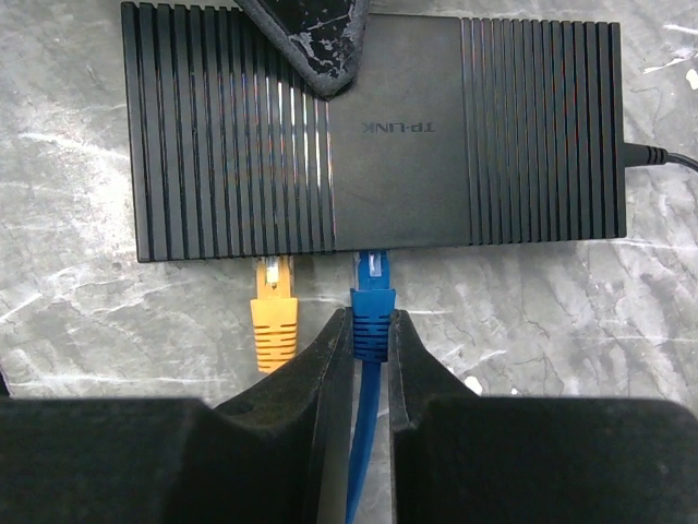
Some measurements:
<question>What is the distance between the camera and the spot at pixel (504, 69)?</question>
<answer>The camera sees the spot at pixel (504, 69) at a depth of 13.1 cm.</answer>
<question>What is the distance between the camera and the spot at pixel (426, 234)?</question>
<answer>The camera sees the spot at pixel (426, 234) at a depth of 13.1 cm.</answer>
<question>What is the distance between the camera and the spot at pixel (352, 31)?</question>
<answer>The camera sees the spot at pixel (352, 31) at a depth of 11.4 cm.</answer>
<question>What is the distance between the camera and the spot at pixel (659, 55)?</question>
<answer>The camera sees the spot at pixel (659, 55) at a depth of 16.5 cm.</answer>
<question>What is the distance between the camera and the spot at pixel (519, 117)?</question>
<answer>The camera sees the spot at pixel (519, 117) at a depth of 13.0 cm.</answer>
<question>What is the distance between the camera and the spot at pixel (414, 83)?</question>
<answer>The camera sees the spot at pixel (414, 83) at a depth of 13.0 cm.</answer>
